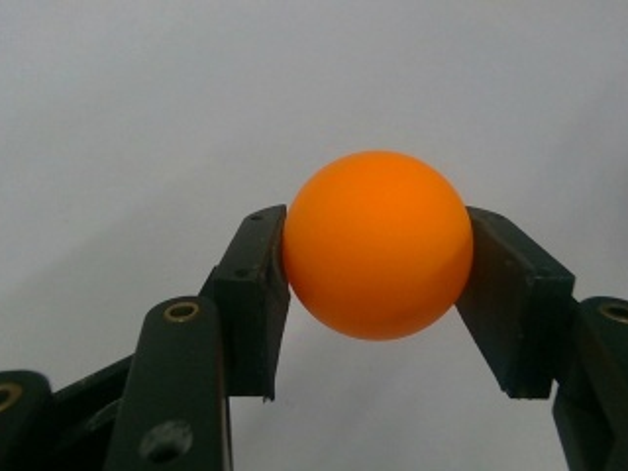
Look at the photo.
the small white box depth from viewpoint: Not found.
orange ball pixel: (377,242)
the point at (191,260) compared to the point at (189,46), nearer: The point at (191,260).
